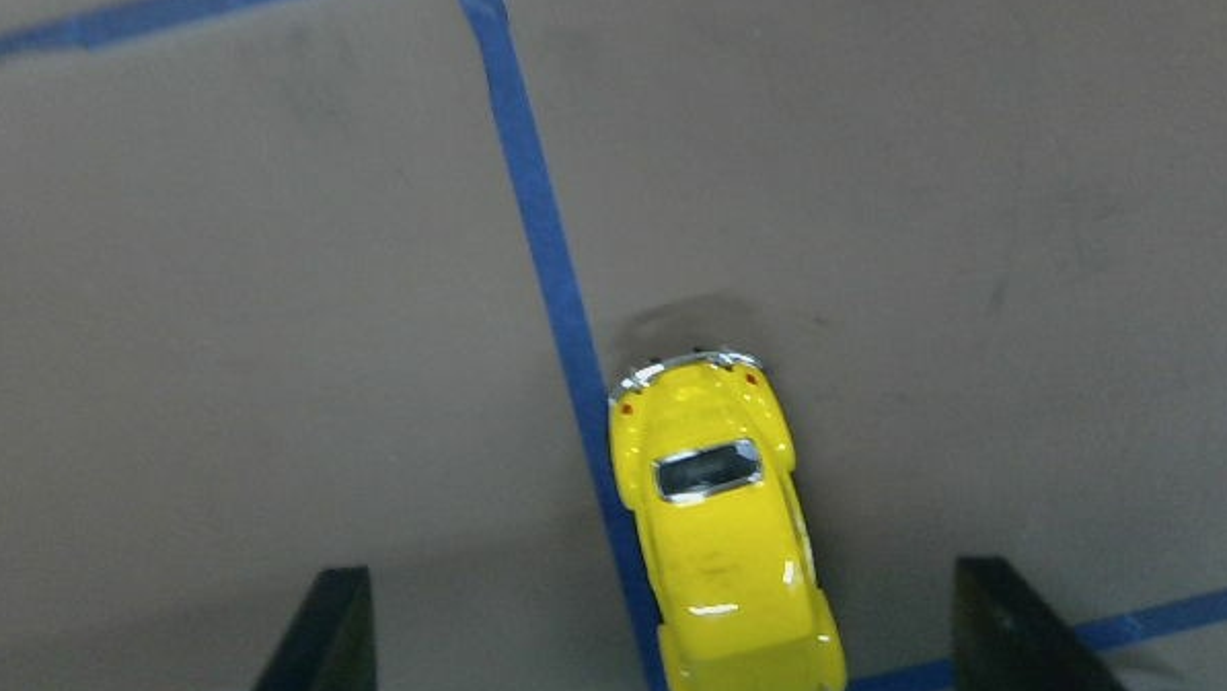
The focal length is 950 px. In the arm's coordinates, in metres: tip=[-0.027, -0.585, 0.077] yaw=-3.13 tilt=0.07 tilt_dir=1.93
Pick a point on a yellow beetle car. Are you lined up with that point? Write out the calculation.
Yellow beetle car: pixel (701, 455)
Spot straight below the gripper: (633, 452)
Offset right in the image ≈ 0.016 m
Offset up in the image ≈ 0.000 m
Image right, in the arm's axes = (cos(yaw), sin(yaw)) = (cos(-3.13), sin(-3.13)) = (-1.000, -0.012)
Image up, in the arm's axes = (-sin(yaw), cos(yaw)) = (0.012, -1.000)
Move = offset right × image right + offset up × image up = 0.016 × (-1.000, -0.012) + 0.000 × (0.012, -1.000) = (-0.016, 0.000) m
Goal = tip + move = (-0.027, -0.585) + (-0.016, 0.000) = (-0.043, -0.585) m
Distance to move = √((-0.016)² + 0.000²) = 0.016 m
Lined up (within 0.02 m)? 0.016 < 0.02, so yes
